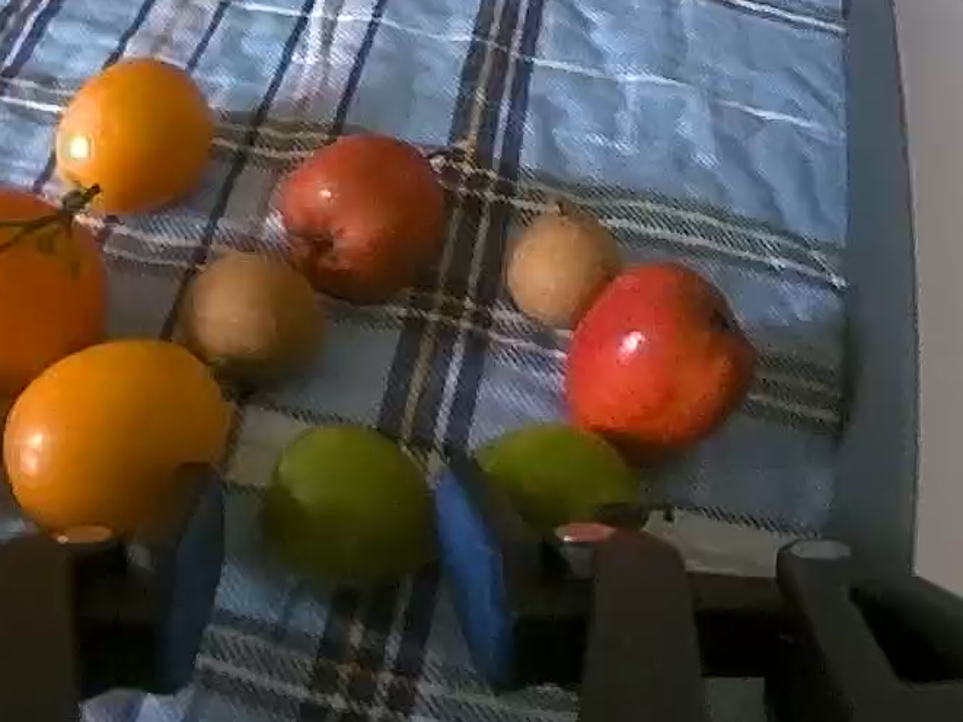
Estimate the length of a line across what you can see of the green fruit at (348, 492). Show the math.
Real size ≈ 2.5 cm
Endpoints: (348, 427), (348, 584)
Apparent size = 584 - 427 = 157 px
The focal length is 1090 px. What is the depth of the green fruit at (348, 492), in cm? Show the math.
Distance = focal length × real size / apparent size = 1090 × 2.5 / 157 = 17.4 cm
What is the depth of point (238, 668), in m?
0.161
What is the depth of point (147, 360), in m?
0.174
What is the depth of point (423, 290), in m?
0.216
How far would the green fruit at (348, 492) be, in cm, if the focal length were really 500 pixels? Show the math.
Distance = focal length × real size / apparent size = 500 × 2.5 / 157 = 8.0 cm
